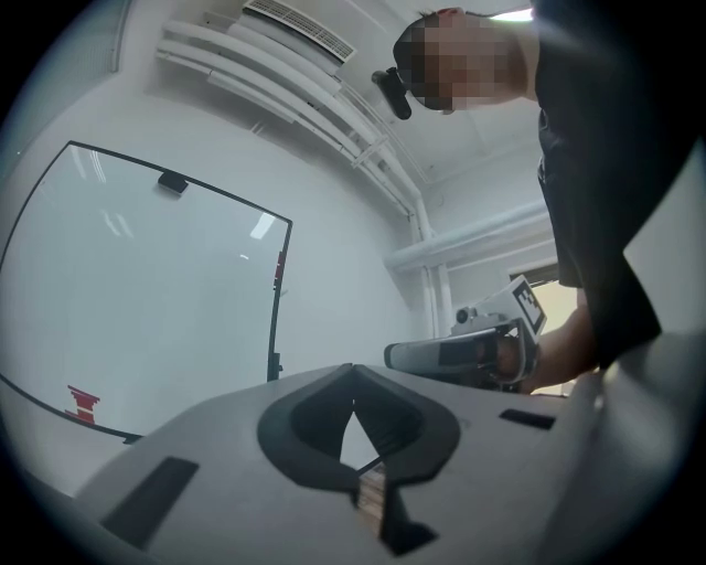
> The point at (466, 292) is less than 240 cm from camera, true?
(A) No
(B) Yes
B
